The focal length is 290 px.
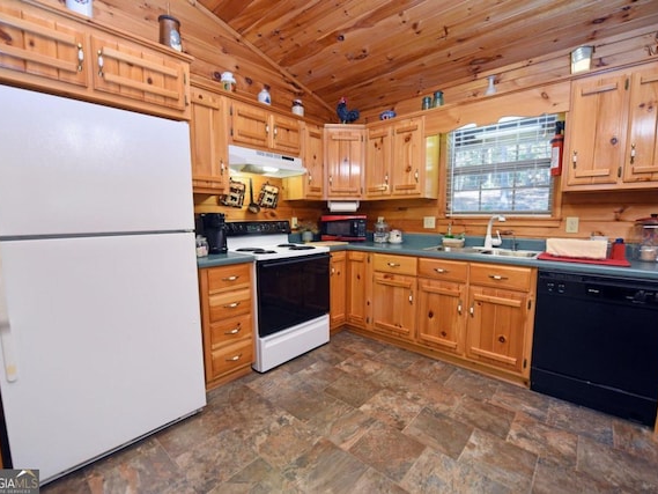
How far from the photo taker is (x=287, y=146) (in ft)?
9.13

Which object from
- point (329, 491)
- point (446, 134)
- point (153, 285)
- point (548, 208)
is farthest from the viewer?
point (446, 134)

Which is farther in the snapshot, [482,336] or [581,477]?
[482,336]

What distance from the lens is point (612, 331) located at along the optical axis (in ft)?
5.58

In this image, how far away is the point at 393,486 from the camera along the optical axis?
4.37 ft

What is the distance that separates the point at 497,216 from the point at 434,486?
81.4 inches

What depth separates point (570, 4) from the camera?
1.92 metres

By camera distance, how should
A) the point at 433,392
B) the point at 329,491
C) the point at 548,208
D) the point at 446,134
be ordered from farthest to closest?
the point at 446,134 > the point at 548,208 > the point at 433,392 > the point at 329,491

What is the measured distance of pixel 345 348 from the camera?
2.72m

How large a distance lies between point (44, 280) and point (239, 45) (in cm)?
255

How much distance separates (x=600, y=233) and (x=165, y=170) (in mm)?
2999

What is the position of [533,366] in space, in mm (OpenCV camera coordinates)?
(1414, 822, 1986)

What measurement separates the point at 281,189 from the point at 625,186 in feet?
9.04

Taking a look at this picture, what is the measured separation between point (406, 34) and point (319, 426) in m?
3.00

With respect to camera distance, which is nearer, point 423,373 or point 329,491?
point 329,491

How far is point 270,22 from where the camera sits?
8.40 ft

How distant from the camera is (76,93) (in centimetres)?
140

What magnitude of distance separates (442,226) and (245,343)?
2157 millimetres

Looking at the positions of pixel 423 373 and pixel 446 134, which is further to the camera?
pixel 446 134

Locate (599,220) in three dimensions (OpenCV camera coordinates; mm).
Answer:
(2049, -201, 2167)

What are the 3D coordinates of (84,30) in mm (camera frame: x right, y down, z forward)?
(-1153, -1023, 1412)

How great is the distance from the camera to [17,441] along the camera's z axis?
1.27 m

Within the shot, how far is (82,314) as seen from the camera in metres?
1.39
